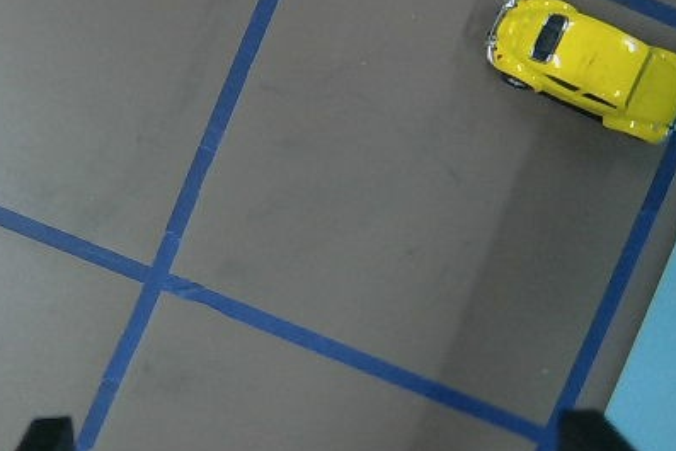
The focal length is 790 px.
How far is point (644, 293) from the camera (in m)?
0.442
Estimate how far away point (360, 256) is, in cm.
43.9
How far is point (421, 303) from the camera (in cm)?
44.1
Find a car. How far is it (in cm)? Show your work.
Position in the image: (549, 48)
Edge pixels: (572, 105), (607, 23)
Size in the image = √((607 - 572)² + (105 - 23)²) = 89 px
Real size ≈ 4.4 cm
Depth = focal length · real size / size in the image = 790 · 4.4 / 89 = 39.1 cm
